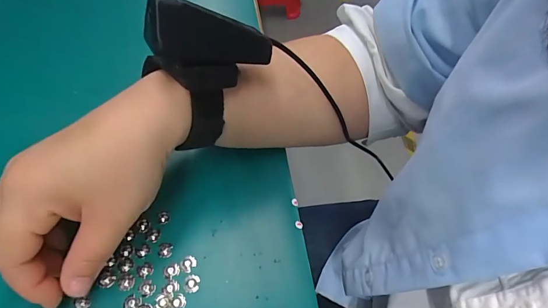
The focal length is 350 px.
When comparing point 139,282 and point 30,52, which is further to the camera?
point 30,52

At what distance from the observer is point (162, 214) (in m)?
0.252

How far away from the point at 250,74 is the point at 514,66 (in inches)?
5.84

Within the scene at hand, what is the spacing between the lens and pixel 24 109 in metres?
0.820

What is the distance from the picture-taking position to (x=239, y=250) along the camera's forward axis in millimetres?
236

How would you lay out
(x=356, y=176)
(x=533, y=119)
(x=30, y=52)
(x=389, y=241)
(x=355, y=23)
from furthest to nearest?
1. (x=30, y=52)
2. (x=356, y=176)
3. (x=355, y=23)
4. (x=389, y=241)
5. (x=533, y=119)

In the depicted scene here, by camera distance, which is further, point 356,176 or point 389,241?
point 356,176

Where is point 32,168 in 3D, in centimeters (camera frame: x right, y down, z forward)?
(-12.0, 0.7, 17.6)

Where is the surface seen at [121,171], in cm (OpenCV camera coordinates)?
(-8.3, 0.9, 19.3)

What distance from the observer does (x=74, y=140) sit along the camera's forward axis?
18.4 cm

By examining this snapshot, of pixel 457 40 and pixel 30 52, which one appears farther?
pixel 30 52

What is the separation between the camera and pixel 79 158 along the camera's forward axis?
18.2 centimetres

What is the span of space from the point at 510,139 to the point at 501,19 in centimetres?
7.0

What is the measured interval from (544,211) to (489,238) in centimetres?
2.8

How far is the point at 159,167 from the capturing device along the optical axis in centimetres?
20.8

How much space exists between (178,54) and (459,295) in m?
0.201

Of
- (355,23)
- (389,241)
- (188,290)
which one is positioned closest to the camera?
(188,290)

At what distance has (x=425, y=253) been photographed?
0.214 m

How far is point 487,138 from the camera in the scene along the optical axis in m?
0.173

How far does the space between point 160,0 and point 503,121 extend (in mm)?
178

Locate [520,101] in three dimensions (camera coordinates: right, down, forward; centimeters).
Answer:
(11.5, -2.4, 16.2)

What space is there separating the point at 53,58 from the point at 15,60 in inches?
3.96

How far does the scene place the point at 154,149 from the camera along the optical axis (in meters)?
0.201
